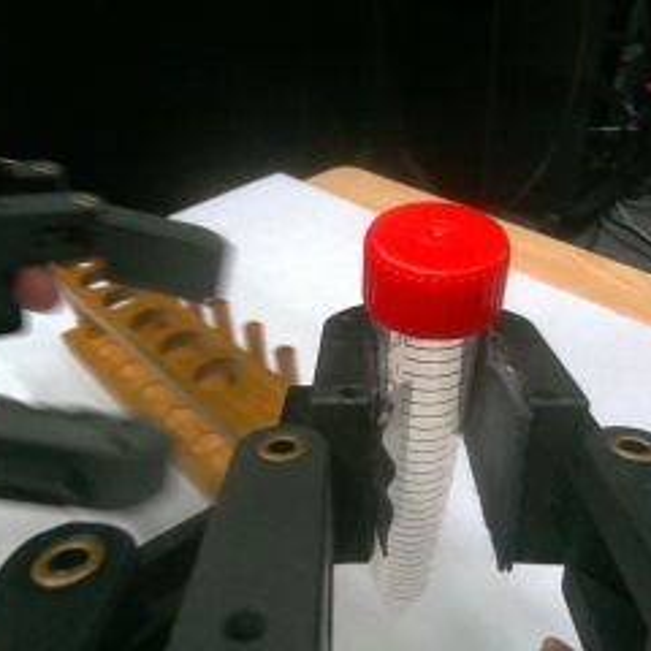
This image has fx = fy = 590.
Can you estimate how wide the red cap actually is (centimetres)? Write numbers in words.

two centimetres

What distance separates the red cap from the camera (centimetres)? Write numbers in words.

seven centimetres

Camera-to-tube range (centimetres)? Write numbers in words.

nine centimetres

